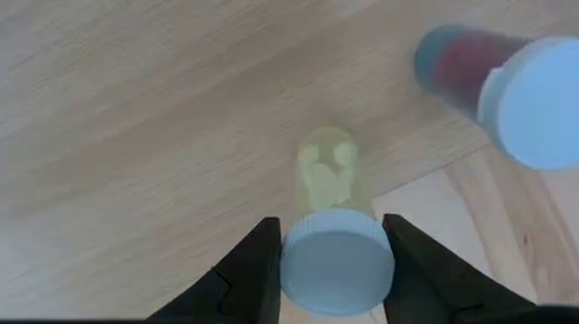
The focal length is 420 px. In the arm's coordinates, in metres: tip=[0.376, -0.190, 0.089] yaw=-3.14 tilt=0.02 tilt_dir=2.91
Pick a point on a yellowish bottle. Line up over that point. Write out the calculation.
Yellowish bottle: pixel (323, 143)
Where the gripper would land: (325, 234)
Gap right in the image ≈ 0.003 m
Gap up in the image ≈ 0.011 m
Image right, in the arm's axes = (cos(yaw), sin(yaw)) = (cos(-3.14), sin(-3.14)) = (-1.000, -0.002)
Image up, in the arm's axes = (-sin(yaw), cos(yaw)) = (0.002, -1.000)
Move = gap right × image right + gap up × image up = 0.003 × (-1.000, -0.002) + 0.011 × (0.002, -1.000) = (-0.003, -0.011) m
Target = tip + move = (0.376, -0.190) + (-0.003, -0.011) = (0.373, -0.201) m
Distance to move = √((-0.003)² + (-0.011)²) = 0.011 m
Already lined up (within 0.02 m)? 0.011 < 0.02, so yes
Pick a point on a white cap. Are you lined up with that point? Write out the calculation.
White cap: pixel (554, 103)
Where the gripper would land: (325, 234)
Gap right in the image ≈ 0.039 m
Gap up in the image ≈ 0.039 m
Image right, in the arm's axes = (cos(yaw), sin(yaw)) = (cos(-3.14), sin(-3.14)) = (-1.000, -0.002)
Image up, in the arm's axes = (-sin(yaw), cos(yaw)) = (0.002, -1.000)
Move = gap right × image right + gap up × image up = 0.039 × (-1.000, -0.002) + 0.039 × (0.002, -1.000) = (-0.039, -0.039) m
Target = tip + move = (0.376, -0.190) + (-0.039, -0.039) = (0.337, -0.229) m
Distance to move = √((-0.039)² + (-0.039)²) = 0.055 m
Lined up (within 0.02 m)? 0.055 ≥ 0.02, so no
